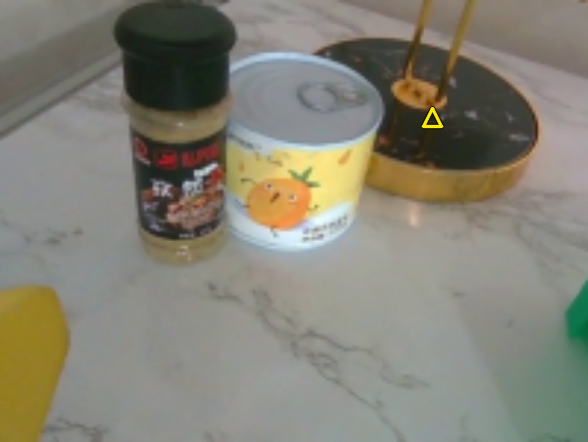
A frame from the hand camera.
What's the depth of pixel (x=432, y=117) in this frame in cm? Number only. 33
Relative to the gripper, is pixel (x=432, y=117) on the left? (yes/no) no
